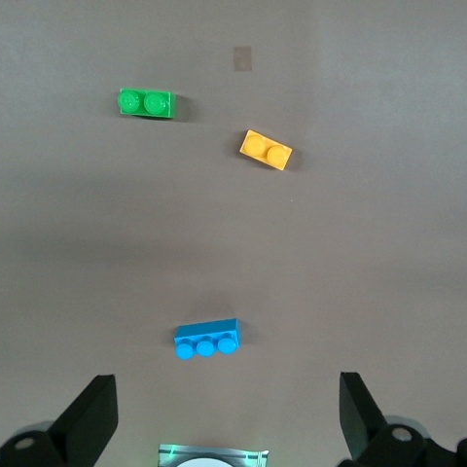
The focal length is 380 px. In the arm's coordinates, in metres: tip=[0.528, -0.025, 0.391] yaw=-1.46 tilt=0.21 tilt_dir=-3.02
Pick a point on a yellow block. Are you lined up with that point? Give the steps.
Yellow block: pixel (258, 146)
Where the gripper would land: (245, 200)
Gap right in the image ~ 0.019 m
Gap up in the image ~ 0.078 m
Image right, in the arm's axes = (cos(yaw), sin(yaw)) = (cos(-1.46), sin(-1.46)) = (0.111, -0.994)
Image up, in the arm's axes = (-sin(yaw), cos(yaw)) = (0.994, 0.111)
Move = gap right * image right + gap up * image up = 0.019 * (0.111, -0.994) + 0.078 * (0.994, 0.111) = (0.080, -0.010) m
Goal = tip + move = (0.528, -0.025) + (0.080, -0.010) = (0.608, -0.035) m
Length of the move = sqrt(0.080**2 + (-0.010)**2) = 0.081 m
Lined up (within 0.02 m)? 0.081 >= 0.02, so no
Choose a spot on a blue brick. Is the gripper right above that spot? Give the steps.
Blue brick: pixel (202, 338)
Where the gripper would land: (245, 200)
Gap right in the image ~ -0.067 m
Gap up in the image ~ -0.197 m
Image right, in the arm's axes = (cos(yaw), sin(yaw)) = (cos(-1.46), sin(-1.46)) = (0.111, -0.994)
Image up, in the arm's axes = (-sin(yaw), cos(yaw)) = (0.994, 0.111)
Move = gap right * image right + gap up * image up = -0.067 * (0.111, -0.994) + (-0.197) * (0.994, 0.111) = (-0.203, 0.045) m
Goal = tip + move = (0.528, -0.025) + (-0.203, 0.045) = (0.325, 0.020) m
Length of the move = sqrt((-0.203)**2 + 0.045**2) = 0.208 m
Lined up (within 0.02 m)? 0.208 >= 0.02, so no
